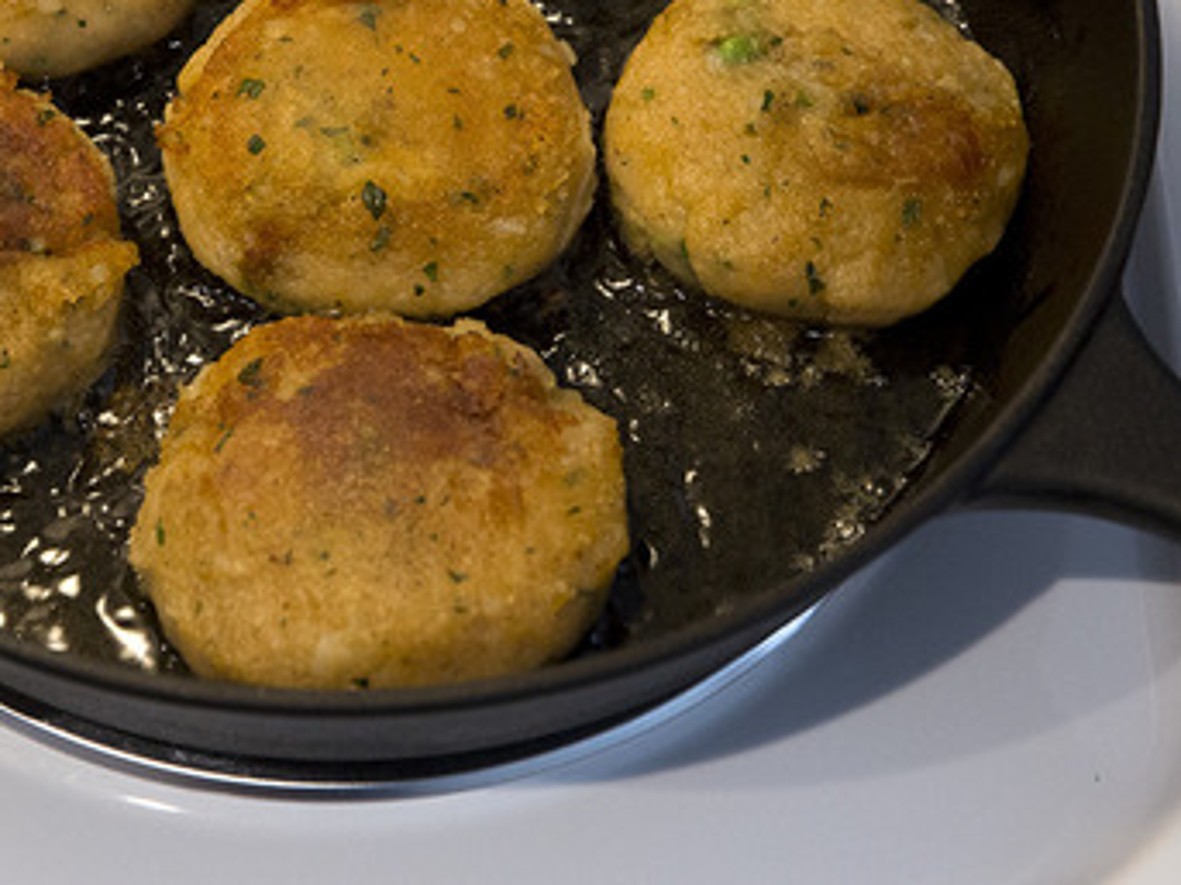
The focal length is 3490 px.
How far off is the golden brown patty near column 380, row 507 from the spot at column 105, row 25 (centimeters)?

My estimate is 11.5 centimetres.

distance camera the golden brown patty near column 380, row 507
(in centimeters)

Roughly 56.2 centimetres from the viewpoint.

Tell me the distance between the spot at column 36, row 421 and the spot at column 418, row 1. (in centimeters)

It comes to 10.1 centimetres.

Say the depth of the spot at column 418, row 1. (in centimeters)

That's 62.1 centimetres.

